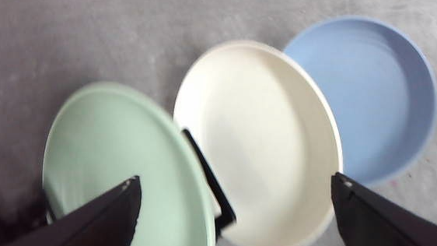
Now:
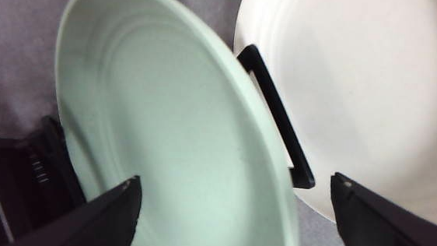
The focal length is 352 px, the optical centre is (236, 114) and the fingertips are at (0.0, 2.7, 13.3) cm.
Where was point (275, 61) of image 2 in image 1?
[203, 140]
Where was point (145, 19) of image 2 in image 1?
[117, 112]
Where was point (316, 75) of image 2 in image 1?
[230, 145]
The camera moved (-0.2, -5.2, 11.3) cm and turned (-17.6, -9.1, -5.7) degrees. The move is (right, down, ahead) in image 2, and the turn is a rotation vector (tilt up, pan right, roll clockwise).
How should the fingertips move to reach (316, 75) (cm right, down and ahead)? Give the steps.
Same point in image 1: (230, 145)
Lens distortion: small
Corrected for the turn = (230, 145) rotated by (17.6, 9.1, 5.7) degrees = (289, 37)
Parallax in y = 37 - 75 = -38 px
Pixels from centre = 37 - 114 = -77 px
Depth = (focal length · move down - pixels from centre · move ahead) / parallax = (352 · (-5.2) - (-77) · 11.3) / (-38) = (-1830.4 - (-870.1)) / (-38) = -960.3 / (-38) = 25.3 cm
Right of the camera = (x - centre x) · depth / focal length = (316 - 236) · 25.3 / 352 = 5.8 cm
Down from the camera = (y - centre y) · depth / focal length = (75 - 114) · 25.3 / 352 = -2.8 cm
Offset = (right, down, depth) - fingertips = (5.8, -2.8, 25.3) - (0.0, 2.7, 13.3) = (5.8, -5.5, 12.0) cm
Is that point where the fingertips would close? no
